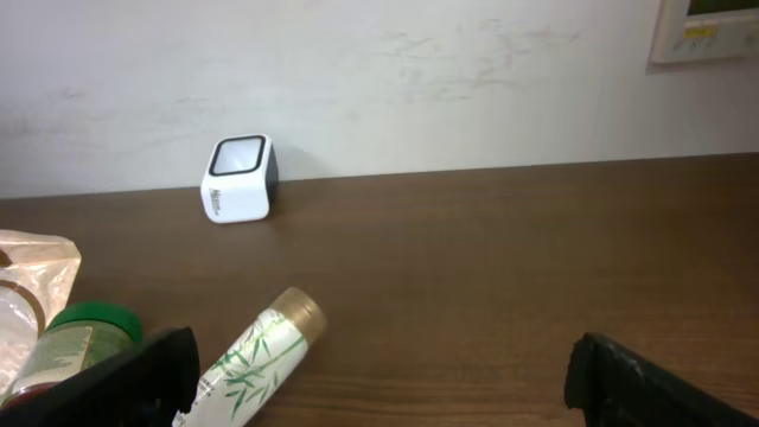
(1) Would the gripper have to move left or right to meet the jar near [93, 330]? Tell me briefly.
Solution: Measured against the claw, the jar near [93, 330] lies left.
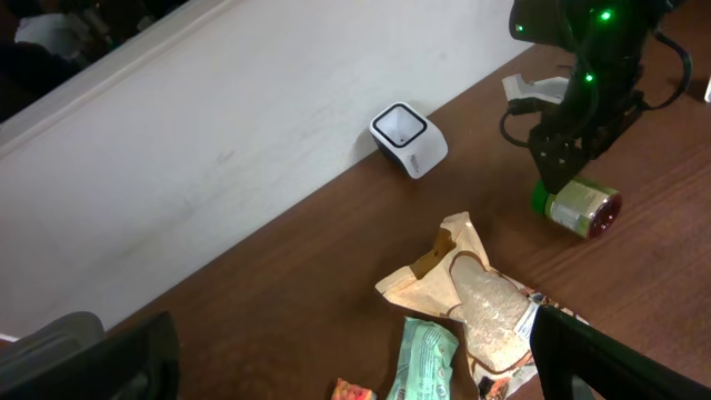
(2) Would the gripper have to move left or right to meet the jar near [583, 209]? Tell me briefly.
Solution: Measured against the claw, the jar near [583, 209] lies right.
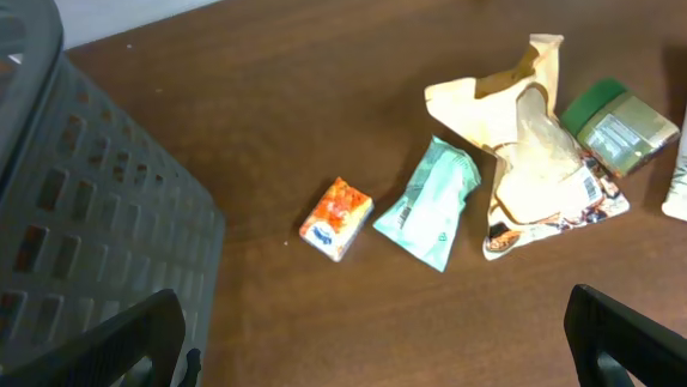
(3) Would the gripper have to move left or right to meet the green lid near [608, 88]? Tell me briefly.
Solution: Measured against the claw, the green lid near [608, 88] lies right.
